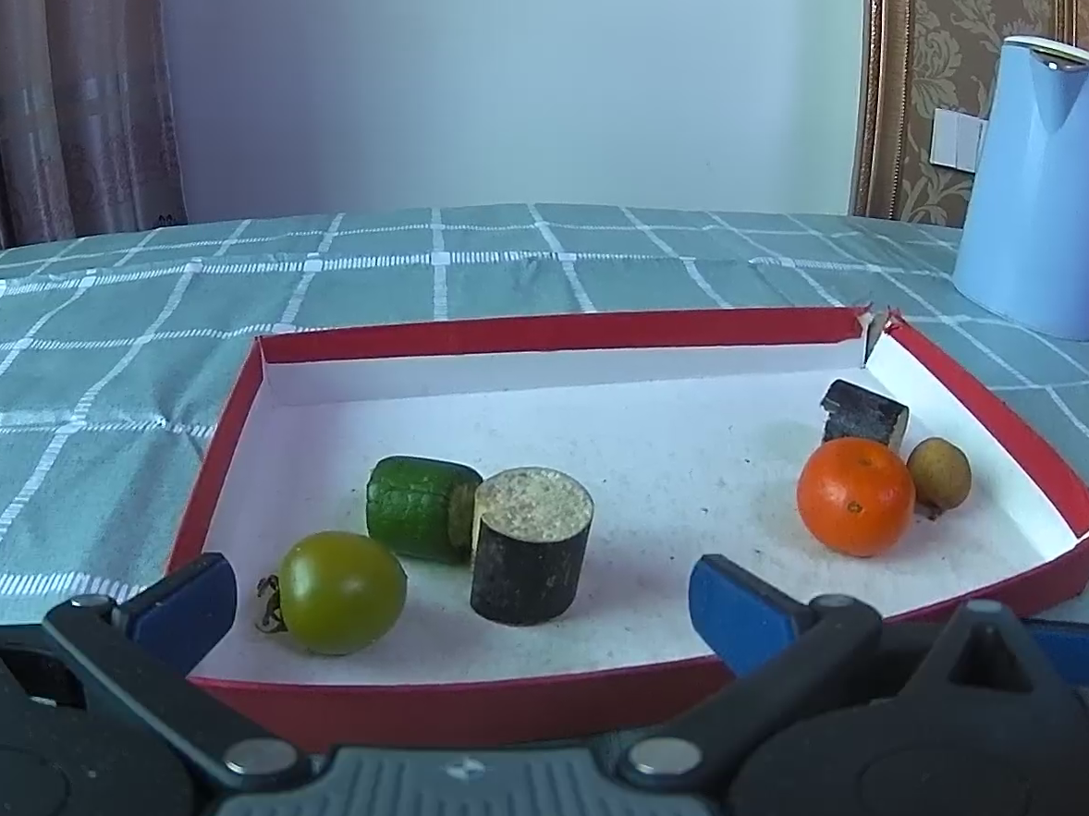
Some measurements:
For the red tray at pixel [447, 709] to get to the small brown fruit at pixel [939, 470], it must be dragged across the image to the right.
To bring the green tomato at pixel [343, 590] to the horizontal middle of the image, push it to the right.
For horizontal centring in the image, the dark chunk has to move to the left.
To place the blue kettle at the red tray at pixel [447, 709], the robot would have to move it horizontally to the left in the image.
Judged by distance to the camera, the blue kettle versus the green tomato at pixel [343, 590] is farther.
